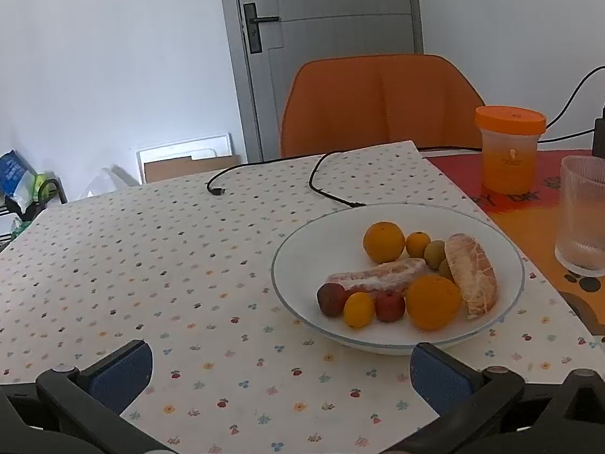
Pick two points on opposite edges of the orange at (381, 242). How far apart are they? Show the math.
True size ≈ 3.9 cm
Endpoints: (364, 245), (405, 238)
Size in pixels = √((405 - 364)² + (245 - 238)²) = 42 px
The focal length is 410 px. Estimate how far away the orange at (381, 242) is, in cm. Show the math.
Depth = focal length × true size / size in pixels = 410 × 3.9 / 42 = 38.1 cm
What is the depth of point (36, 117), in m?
1.752
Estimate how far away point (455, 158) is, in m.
0.638
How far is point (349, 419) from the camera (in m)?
0.240
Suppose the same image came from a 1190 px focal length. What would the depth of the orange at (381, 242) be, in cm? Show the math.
Depth = focal length × true size / size in pixels = 1190 × 3.9 / 42 = 110.5 cm
